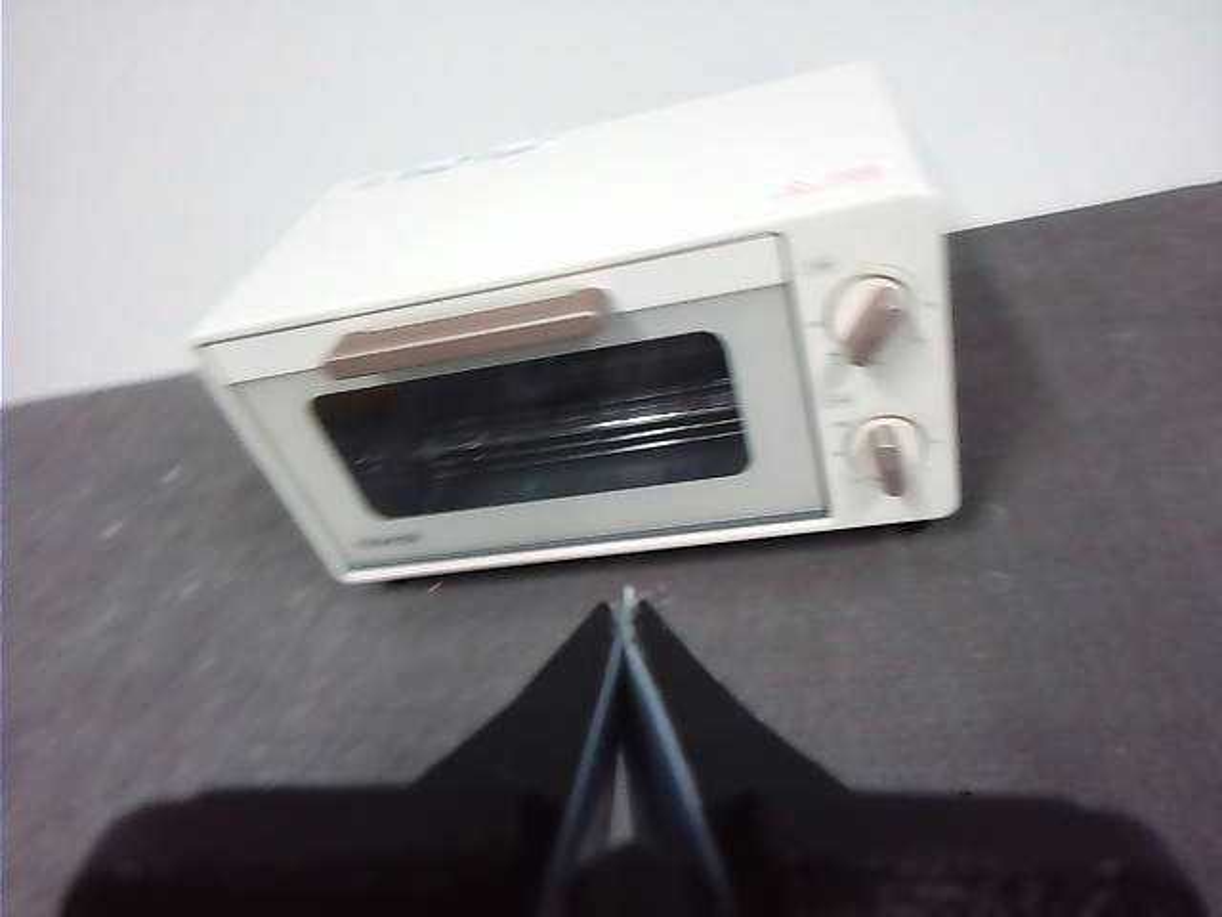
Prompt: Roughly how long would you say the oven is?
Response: 36.1 centimetres

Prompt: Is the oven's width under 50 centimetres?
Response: yes

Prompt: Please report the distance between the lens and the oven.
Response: 41.2 centimetres

